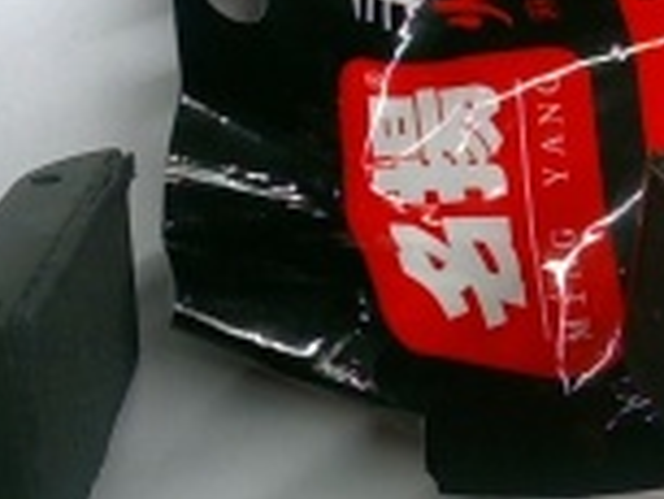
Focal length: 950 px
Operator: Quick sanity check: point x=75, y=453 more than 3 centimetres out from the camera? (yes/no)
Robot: Yes.
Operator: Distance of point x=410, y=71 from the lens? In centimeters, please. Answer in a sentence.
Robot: The depth is 11.5 centimetres.
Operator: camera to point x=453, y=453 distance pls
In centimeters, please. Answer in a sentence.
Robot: That's 9.3 centimetres.
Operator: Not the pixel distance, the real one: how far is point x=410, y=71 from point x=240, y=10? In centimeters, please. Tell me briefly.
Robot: About 2.2 centimetres, straight-line.
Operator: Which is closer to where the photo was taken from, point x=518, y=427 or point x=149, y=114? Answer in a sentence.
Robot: The nearer one is point x=518, y=427.
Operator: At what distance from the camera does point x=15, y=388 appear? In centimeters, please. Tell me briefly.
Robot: Estimated at 6.6 centimetres.
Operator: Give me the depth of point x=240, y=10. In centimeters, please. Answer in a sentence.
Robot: I'd say 10.8 centimetres.
